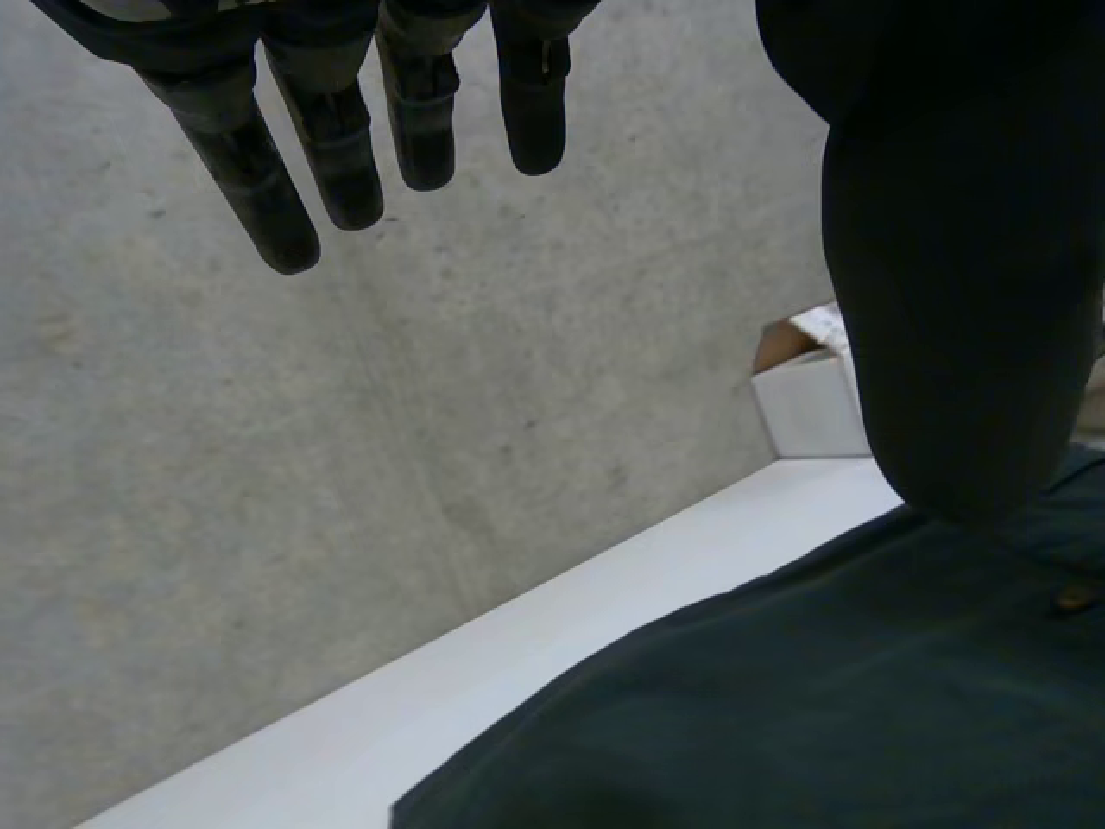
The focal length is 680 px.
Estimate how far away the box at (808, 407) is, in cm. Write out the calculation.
Physical size ≈ 16.9 cm
Edges: (792, 317), (818, 457)
Size in the image = √((818 - 792)² + (457 - 317)²) = 142 px
Distance from the camera = focal length · physical size / size in the image = 680 · 16.9 / 142 = 80.9 cm
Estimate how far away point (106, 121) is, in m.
0.626
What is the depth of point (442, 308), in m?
0.731
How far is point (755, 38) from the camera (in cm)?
92.3
